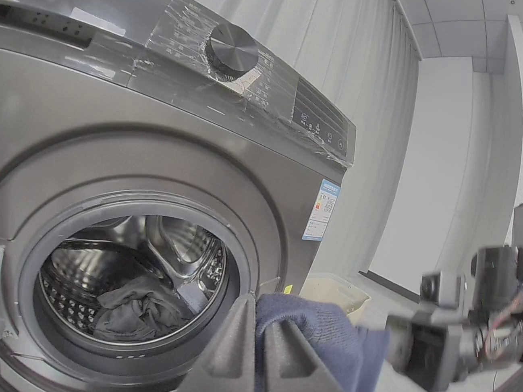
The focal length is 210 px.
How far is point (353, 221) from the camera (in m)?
1.61
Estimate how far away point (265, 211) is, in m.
0.29
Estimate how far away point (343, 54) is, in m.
1.09
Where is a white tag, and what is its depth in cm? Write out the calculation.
Pixel: (323, 207)
Edges: (311, 240), (332, 183)
Span in pixels = √((332 - 311)² + (240 - 183)²) = 61 px
Physical span ≈ 11.1 cm
Distance from the camera = focal length × physical span / span in pixels = 210 × 11.1 / 61 = 38.2 cm
